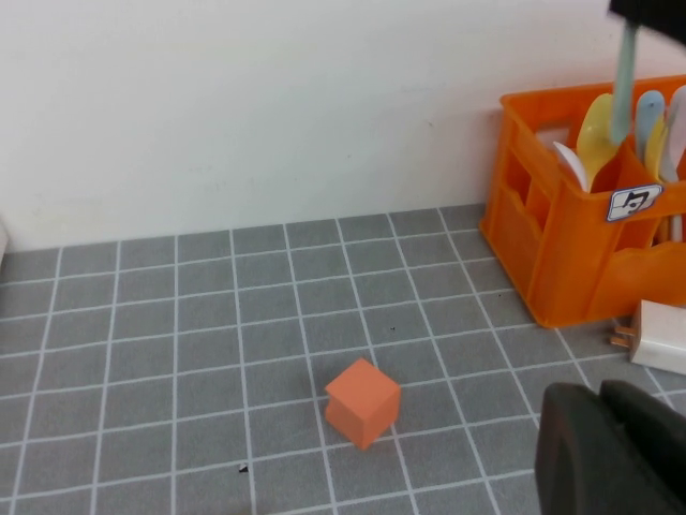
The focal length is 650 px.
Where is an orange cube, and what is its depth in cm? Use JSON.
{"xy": [362, 407], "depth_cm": 42.3}
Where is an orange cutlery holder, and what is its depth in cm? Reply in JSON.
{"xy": [580, 267], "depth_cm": 47.5}
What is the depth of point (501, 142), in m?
0.538
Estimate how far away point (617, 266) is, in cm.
48.1
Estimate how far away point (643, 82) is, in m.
0.542
